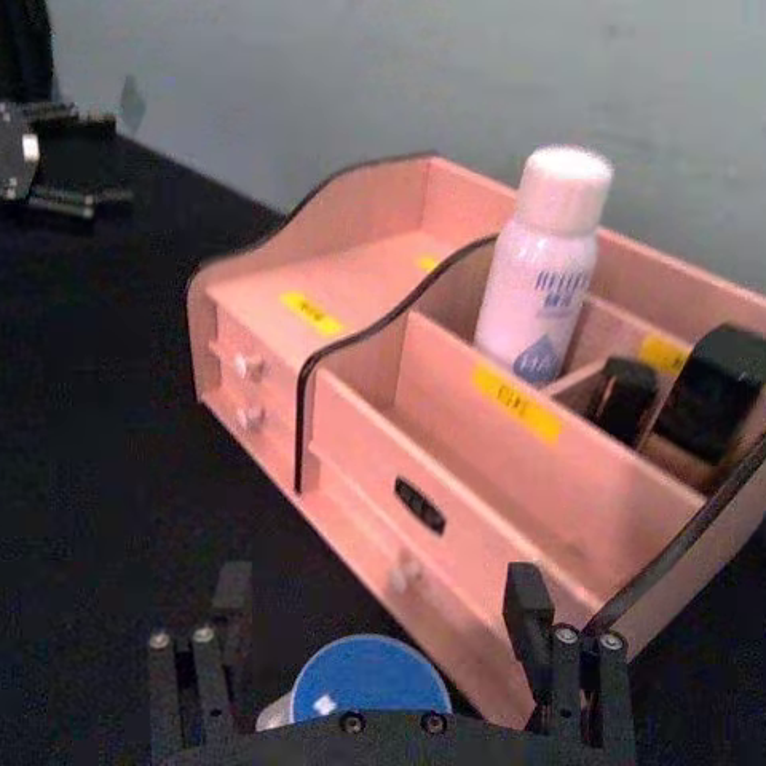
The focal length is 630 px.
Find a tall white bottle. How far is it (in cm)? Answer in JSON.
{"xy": [543, 262], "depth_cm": 26.2}
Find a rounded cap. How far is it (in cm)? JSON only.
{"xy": [565, 179], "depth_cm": 24.5}
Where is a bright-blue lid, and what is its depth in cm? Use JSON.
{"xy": [363, 671], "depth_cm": 21.8}
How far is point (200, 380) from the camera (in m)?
0.401
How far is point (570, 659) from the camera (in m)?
0.130
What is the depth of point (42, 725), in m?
0.249
